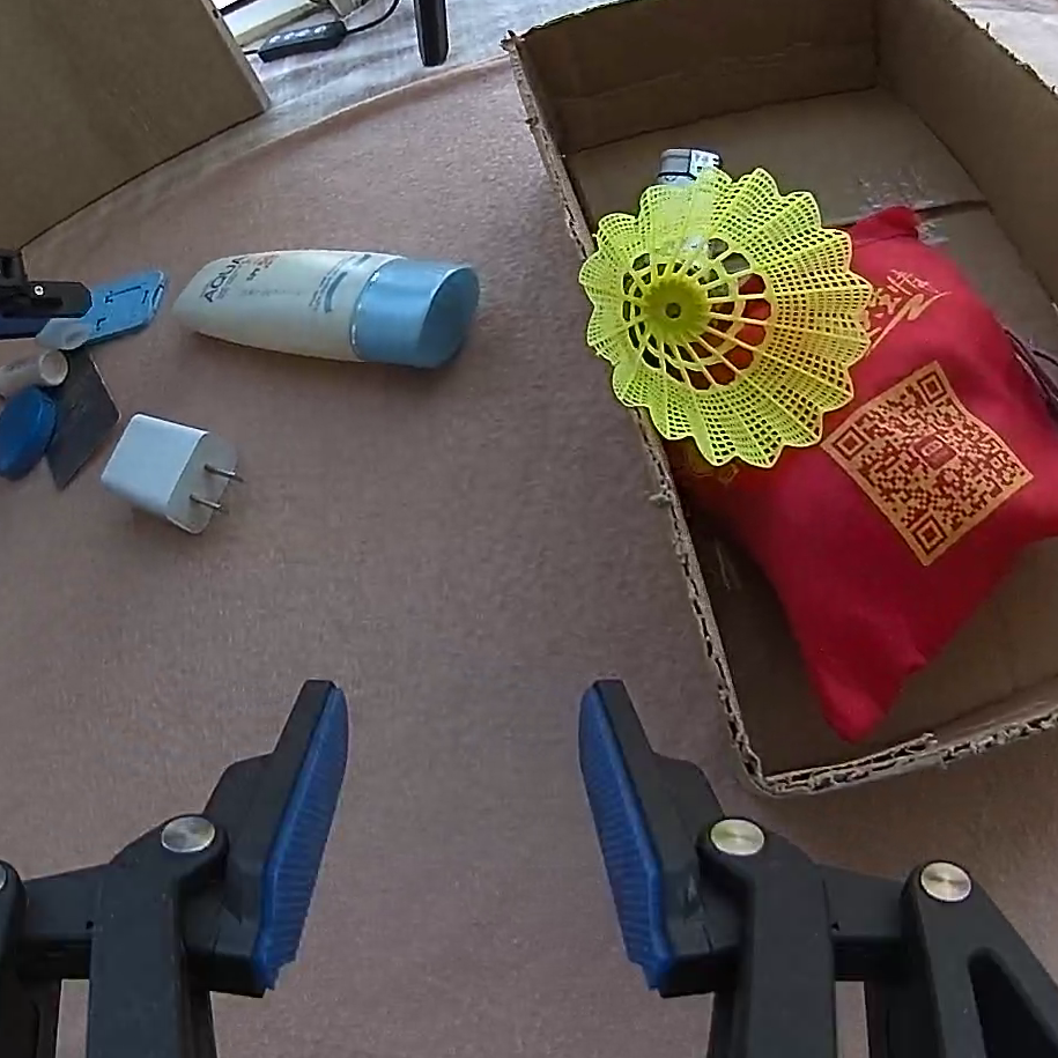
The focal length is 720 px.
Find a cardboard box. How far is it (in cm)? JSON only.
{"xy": [851, 82], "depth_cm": 22.8}
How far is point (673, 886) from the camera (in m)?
0.070
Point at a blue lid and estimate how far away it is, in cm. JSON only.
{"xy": [414, 311], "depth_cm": 22.7}
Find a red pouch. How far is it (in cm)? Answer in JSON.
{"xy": [883, 531], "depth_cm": 12.8}
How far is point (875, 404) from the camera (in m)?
0.134
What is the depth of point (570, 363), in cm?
23.2
